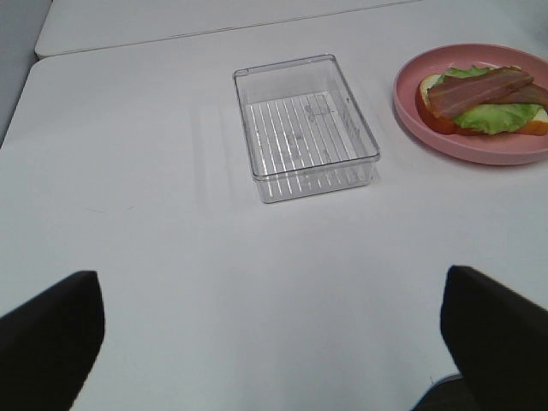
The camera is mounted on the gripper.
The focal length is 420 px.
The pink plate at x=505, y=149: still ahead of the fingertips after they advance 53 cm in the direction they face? no
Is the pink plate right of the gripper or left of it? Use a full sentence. To grasp the pink plate, the jaws have to slide right.
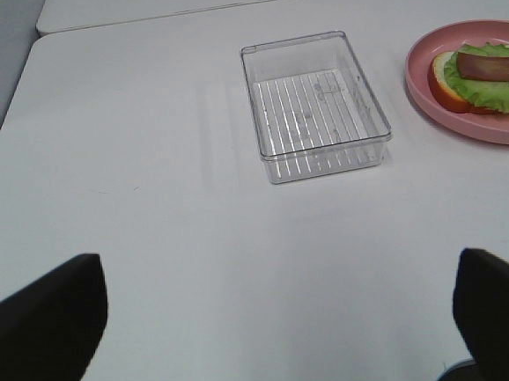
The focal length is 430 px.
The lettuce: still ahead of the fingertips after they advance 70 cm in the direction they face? no
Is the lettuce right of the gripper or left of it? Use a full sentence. To grasp the lettuce, the jaws have to slide right.
